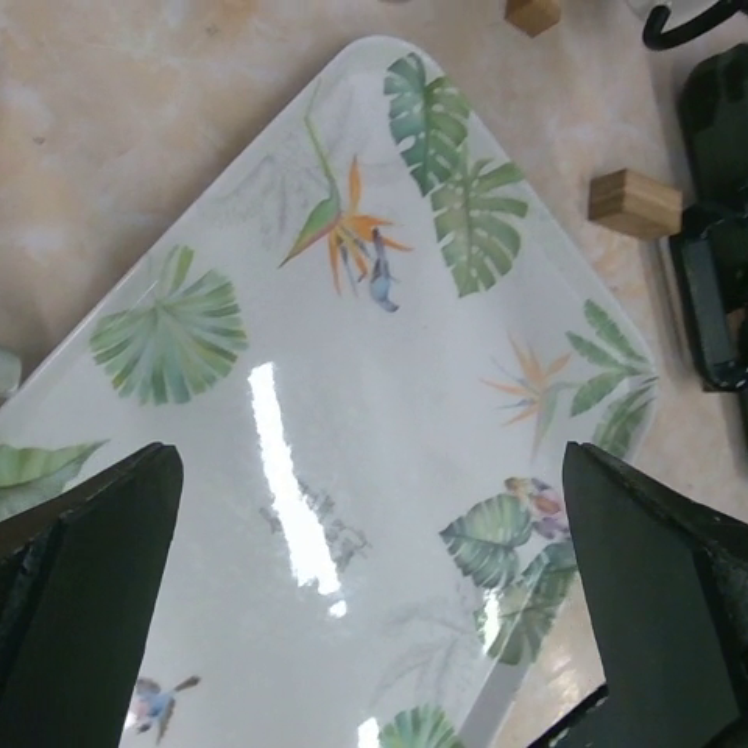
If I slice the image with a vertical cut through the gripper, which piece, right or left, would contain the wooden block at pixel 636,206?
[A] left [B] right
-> [B]
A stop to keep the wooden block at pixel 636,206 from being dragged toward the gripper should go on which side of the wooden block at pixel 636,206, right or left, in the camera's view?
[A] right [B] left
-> [B]
